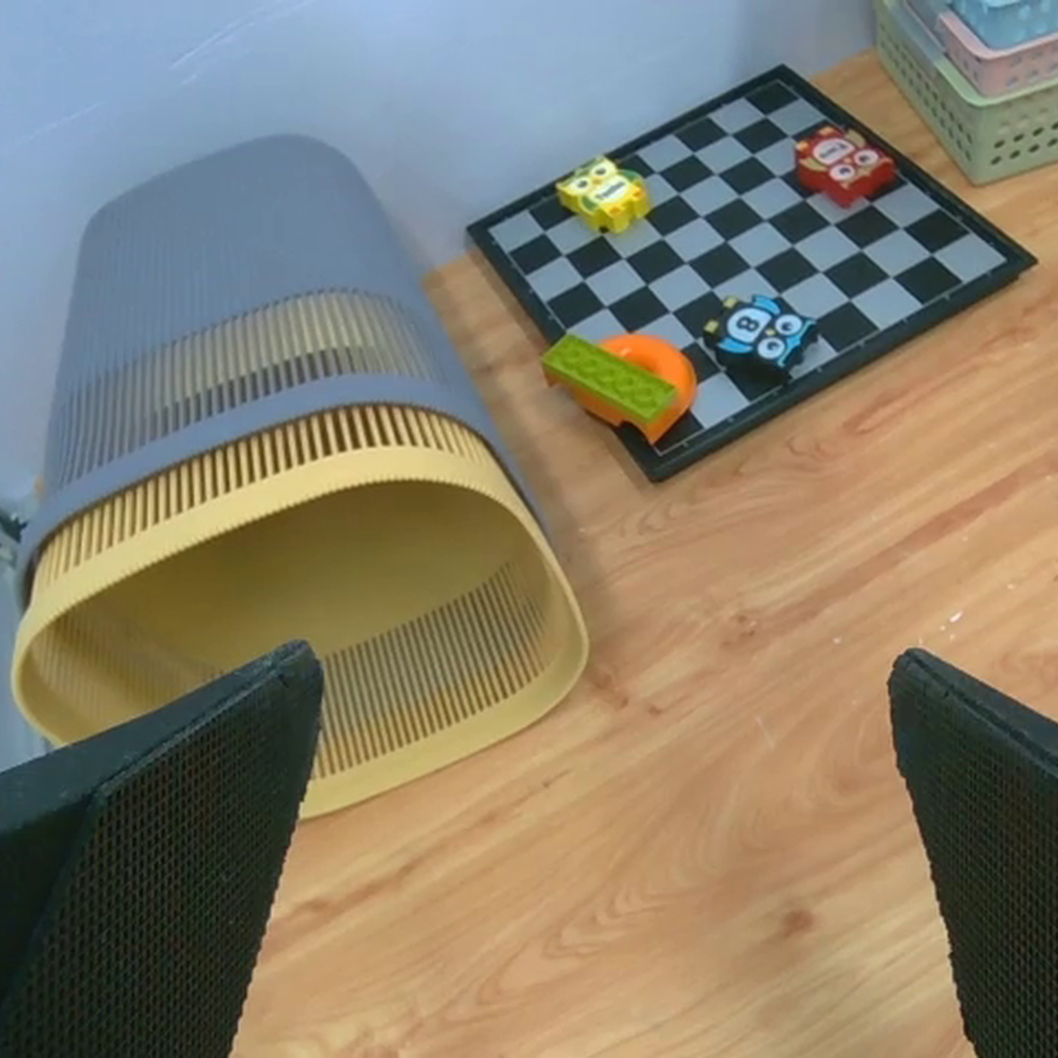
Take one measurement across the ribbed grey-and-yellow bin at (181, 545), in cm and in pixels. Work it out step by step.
Physical span ≈ 39.4 cm
Edge pixels: (97, 217), (364, 796)
Span in pixels = √((364 − 97)² + (796 − 217)²) = 638 px
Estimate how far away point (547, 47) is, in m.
0.723
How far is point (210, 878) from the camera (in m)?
0.108
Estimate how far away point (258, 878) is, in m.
0.122
